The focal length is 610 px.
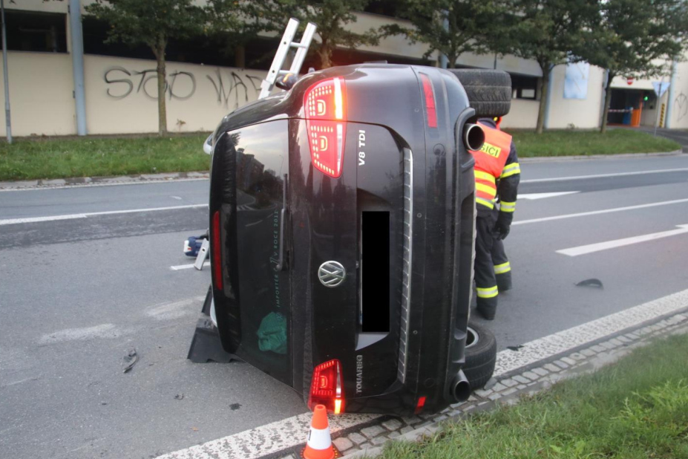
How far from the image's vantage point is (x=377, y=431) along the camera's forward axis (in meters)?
3.40

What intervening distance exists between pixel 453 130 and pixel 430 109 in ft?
0.49

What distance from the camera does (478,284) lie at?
520 cm

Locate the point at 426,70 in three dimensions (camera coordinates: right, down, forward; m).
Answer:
(0.40, -0.78, 2.99)

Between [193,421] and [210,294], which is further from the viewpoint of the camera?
[210,294]

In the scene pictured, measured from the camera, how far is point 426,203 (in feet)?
9.35

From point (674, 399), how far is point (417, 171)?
6.57 feet

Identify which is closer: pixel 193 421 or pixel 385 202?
pixel 385 202

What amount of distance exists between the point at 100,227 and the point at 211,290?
4482mm

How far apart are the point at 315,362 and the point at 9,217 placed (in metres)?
6.87

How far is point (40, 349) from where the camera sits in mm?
4313

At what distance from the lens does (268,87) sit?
5501mm

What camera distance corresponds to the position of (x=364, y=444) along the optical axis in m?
3.27

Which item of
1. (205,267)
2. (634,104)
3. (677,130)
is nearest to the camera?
(205,267)

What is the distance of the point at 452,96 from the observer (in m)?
2.94

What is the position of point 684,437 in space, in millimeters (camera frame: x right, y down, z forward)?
(1726, 1051, 3065)

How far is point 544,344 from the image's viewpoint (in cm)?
469

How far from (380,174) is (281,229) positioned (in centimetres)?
58

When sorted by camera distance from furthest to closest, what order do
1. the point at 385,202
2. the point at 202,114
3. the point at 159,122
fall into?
the point at 202,114 → the point at 159,122 → the point at 385,202

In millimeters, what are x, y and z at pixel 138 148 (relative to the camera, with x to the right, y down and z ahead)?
(-5157, -2039, 15292)

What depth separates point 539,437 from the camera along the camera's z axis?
309 cm

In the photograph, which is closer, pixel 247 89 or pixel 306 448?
pixel 306 448

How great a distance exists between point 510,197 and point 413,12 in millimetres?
20080
